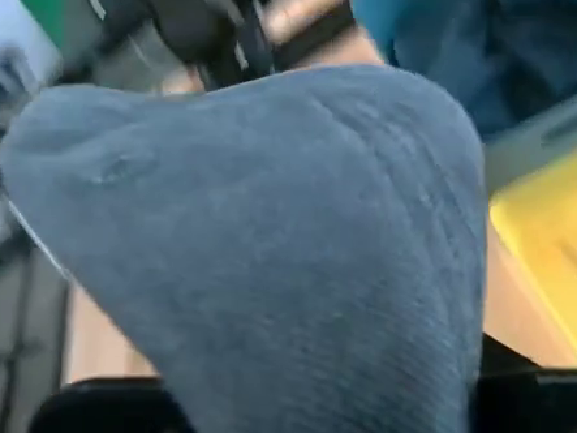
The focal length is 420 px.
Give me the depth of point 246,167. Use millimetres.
67 mm
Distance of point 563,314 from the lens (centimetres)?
30.5 cm
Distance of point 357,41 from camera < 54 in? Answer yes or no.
yes
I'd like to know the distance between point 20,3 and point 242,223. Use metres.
3.921 m
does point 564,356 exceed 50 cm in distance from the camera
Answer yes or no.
no
